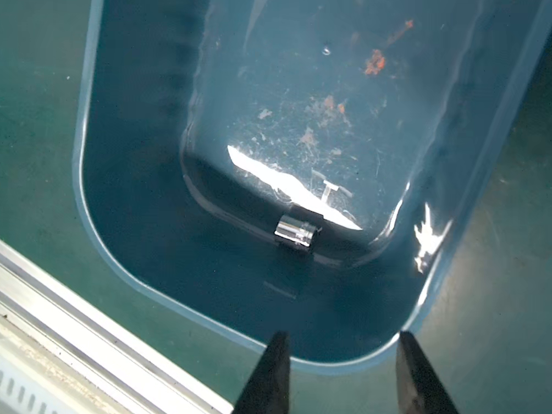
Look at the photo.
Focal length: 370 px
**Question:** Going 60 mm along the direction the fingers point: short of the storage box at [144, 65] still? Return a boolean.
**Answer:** true

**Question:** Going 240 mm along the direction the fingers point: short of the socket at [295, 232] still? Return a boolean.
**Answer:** false

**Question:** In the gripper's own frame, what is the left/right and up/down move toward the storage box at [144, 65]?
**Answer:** left: 89 mm, up: 47 mm

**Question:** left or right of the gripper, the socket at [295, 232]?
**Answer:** left

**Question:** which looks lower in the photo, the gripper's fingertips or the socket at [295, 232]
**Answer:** the gripper's fingertips

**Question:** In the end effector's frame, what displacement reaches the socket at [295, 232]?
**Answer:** left: 21 mm, down: 38 mm, forward: 104 mm

